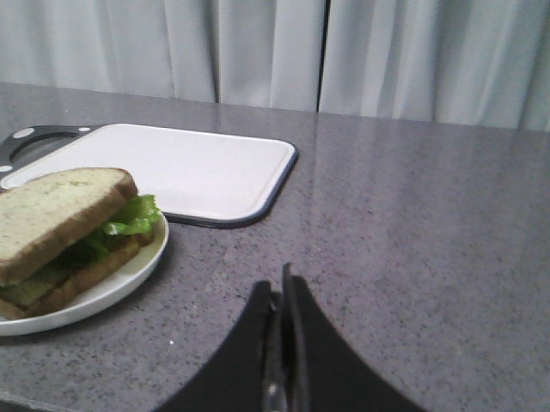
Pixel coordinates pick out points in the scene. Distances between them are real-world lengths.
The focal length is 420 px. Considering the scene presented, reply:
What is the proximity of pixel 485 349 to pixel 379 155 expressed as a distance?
0.344 meters

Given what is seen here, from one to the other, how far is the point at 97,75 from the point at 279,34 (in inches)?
15.06

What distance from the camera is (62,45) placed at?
2.752 ft

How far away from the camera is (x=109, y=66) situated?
2.733 feet

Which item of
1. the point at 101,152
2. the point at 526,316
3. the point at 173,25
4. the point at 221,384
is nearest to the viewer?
the point at 221,384

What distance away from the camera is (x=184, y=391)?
0.067 metres

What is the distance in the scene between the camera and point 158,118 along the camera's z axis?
71.7cm

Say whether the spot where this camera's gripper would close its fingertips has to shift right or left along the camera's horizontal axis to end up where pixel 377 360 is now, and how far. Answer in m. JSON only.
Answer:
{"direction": "right", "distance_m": 0.065}

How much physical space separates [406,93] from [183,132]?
0.378 meters

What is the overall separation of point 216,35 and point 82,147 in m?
0.337

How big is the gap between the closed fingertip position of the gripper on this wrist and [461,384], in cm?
20.1

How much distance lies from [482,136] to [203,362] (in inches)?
23.03

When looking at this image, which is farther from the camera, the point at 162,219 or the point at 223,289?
the point at 162,219

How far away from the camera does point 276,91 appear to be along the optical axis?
777 millimetres

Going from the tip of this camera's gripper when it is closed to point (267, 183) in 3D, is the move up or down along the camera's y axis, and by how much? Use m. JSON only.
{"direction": "up", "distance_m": 0.047}

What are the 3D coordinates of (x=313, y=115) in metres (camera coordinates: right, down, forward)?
(0.073, -0.144, 0.755)

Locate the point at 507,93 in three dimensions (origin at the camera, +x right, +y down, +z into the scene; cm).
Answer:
(37.8, -16.4, 68.6)

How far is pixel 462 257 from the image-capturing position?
379 millimetres

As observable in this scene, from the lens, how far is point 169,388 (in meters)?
0.253

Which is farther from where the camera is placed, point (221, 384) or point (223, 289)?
point (223, 289)

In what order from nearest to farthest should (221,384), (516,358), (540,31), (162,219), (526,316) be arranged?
(221,384) → (516,358) → (526,316) → (162,219) → (540,31)

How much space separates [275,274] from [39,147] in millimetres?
411

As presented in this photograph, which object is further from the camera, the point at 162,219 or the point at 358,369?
the point at 162,219

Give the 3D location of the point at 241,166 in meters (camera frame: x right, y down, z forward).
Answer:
(-0.039, -0.038, 0.530)

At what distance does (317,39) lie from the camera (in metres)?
0.720

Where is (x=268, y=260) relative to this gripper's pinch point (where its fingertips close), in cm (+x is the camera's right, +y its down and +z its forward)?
(-0.6, 2.4, 25.1)

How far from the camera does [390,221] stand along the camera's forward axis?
1.409 ft
